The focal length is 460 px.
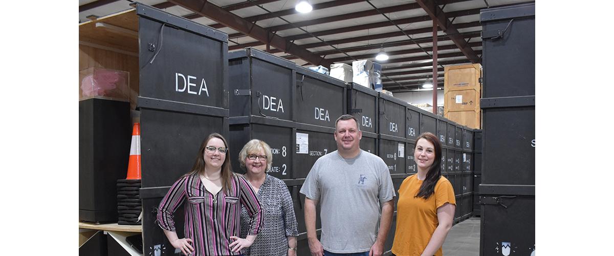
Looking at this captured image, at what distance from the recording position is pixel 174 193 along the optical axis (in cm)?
298

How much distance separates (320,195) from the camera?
3564mm

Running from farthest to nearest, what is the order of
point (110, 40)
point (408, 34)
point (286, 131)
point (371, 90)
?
point (408, 34) > point (371, 90) > point (286, 131) > point (110, 40)

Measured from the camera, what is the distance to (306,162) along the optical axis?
16.2 ft

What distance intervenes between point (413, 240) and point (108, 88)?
106 inches

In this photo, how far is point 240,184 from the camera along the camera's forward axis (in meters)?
3.10

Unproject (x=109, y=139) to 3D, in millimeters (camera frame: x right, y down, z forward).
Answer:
(-1580, 92, 3676)

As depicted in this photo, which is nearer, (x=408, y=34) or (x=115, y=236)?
(x=115, y=236)

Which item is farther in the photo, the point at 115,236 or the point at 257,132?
the point at 257,132

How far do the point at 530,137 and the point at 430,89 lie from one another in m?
22.6

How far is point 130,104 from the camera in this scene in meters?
4.01

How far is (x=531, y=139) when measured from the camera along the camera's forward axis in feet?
10.2

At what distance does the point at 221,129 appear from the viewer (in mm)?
3723

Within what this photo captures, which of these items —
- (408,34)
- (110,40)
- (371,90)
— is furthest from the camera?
(408,34)

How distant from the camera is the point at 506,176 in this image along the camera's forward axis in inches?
125

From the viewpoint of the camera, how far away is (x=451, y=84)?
38.4 feet

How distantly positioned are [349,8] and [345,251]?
967cm

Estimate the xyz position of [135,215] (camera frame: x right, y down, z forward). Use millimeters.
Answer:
(-1301, 663, 3498)

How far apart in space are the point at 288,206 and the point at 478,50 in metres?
15.2

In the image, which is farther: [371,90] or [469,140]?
[469,140]

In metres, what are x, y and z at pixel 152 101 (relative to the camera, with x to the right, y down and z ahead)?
(-1.05, -0.18, 3.11)

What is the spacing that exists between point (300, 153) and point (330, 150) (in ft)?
2.49

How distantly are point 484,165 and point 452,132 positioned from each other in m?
7.95
